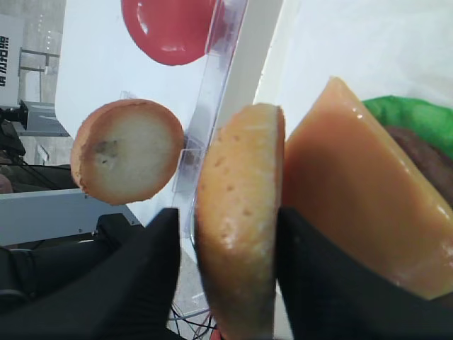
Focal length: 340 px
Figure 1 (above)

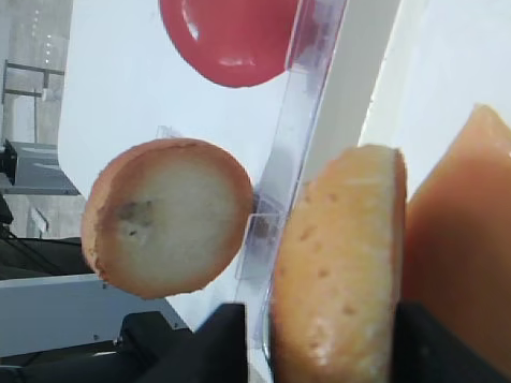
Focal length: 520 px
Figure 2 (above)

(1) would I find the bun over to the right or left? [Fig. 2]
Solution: Left.
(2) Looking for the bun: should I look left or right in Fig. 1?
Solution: Left.
